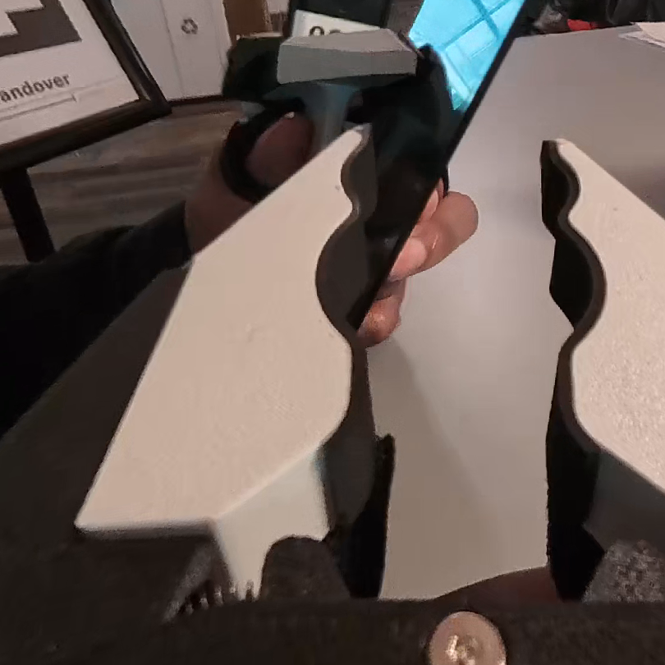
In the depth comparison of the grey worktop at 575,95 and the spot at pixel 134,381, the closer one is the spot at pixel 134,381.
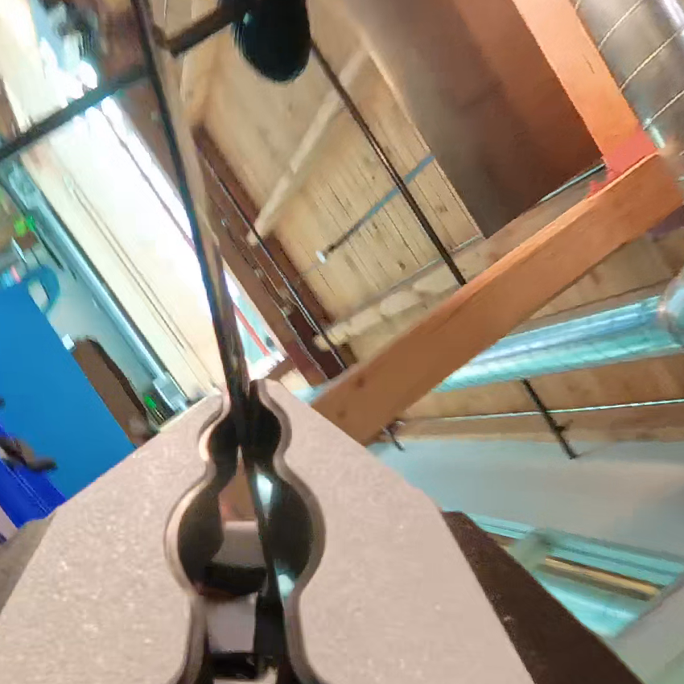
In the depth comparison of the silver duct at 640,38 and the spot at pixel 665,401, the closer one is the silver duct at 640,38.
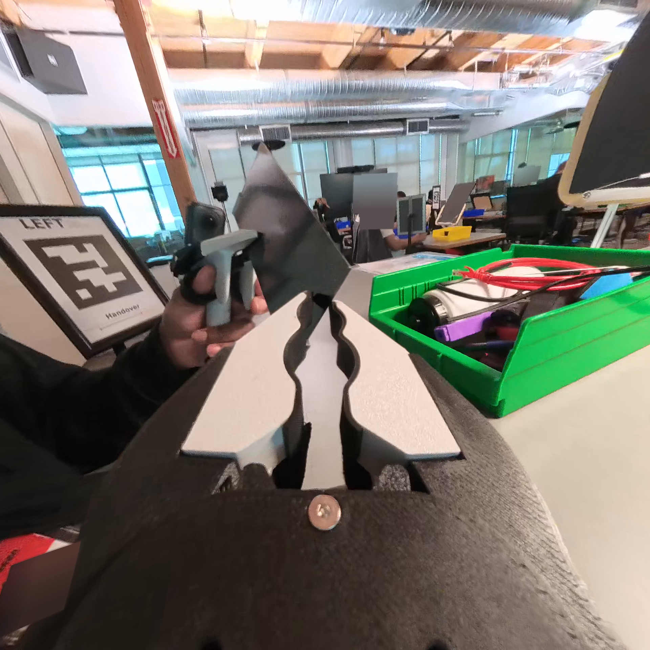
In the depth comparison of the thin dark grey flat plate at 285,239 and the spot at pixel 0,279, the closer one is the thin dark grey flat plate at 285,239.
